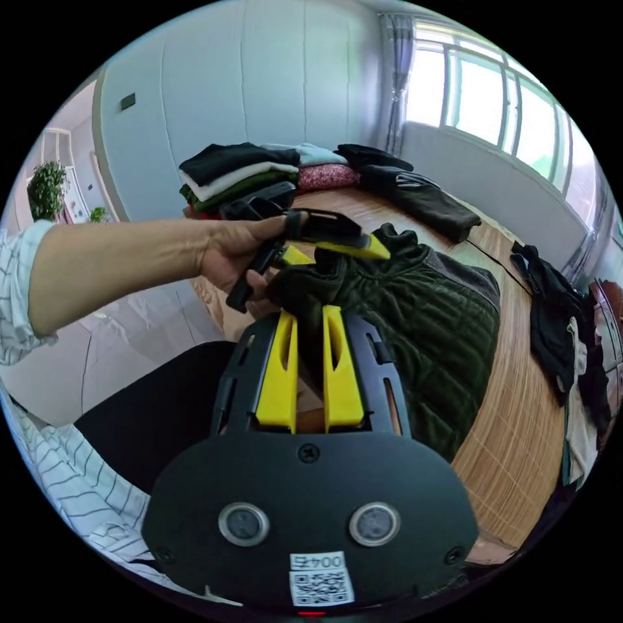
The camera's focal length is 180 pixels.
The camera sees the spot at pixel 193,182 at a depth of 0.470 m.
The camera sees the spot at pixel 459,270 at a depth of 0.322 m.
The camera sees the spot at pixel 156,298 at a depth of 1.320 m.
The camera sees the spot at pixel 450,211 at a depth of 0.582 m.
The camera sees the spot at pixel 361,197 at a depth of 0.750 m.
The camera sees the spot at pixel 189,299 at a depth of 1.313 m.
